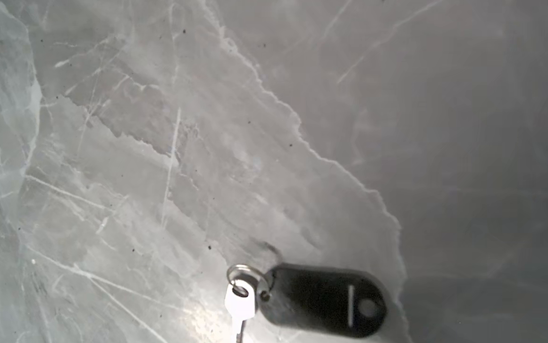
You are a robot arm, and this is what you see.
Operator: The spot at [164, 310] or the black-tagged key located at [297, 298]: which one is farther away from the camera?
Robot: The spot at [164, 310]
Operator: Camera distance of the spot at [460, 181]?
Robot: 0.108 m
Operator: Which is the far one, the spot at [453, 341] or the spot at [252, 115]?
Robot: The spot at [252, 115]
Operator: Camera distance of the spot at [416, 324]?
Robot: 0.110 m
Operator: What distance separates the spot at [504, 167] from the camera?
Robot: 0.105 m
Operator: Range to the spot at [332, 289]?
Robot: 0.118 m
Operator: Determine the distance from the spot at [460, 181] to the black-tagged key located at [297, 298].
Robot: 0.068 m
